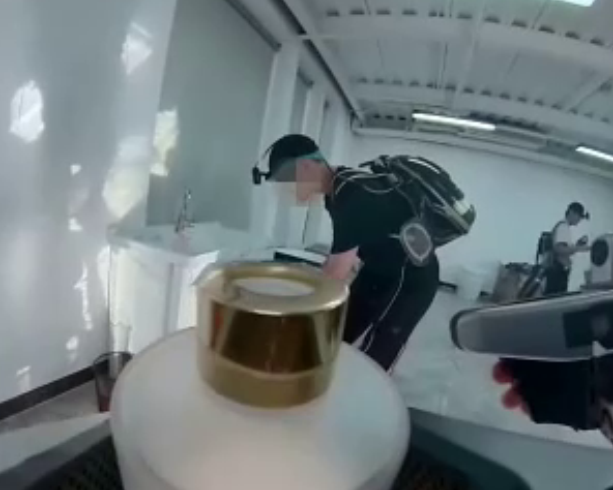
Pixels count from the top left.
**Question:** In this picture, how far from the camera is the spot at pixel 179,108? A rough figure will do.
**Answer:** 177 centimetres

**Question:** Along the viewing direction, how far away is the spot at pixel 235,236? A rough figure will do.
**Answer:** 191 centimetres

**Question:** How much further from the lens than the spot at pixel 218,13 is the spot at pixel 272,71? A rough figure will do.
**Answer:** 93 centimetres

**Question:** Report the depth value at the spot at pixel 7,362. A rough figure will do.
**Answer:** 86 centimetres

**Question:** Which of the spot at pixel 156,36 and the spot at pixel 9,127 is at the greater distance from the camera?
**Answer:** the spot at pixel 156,36

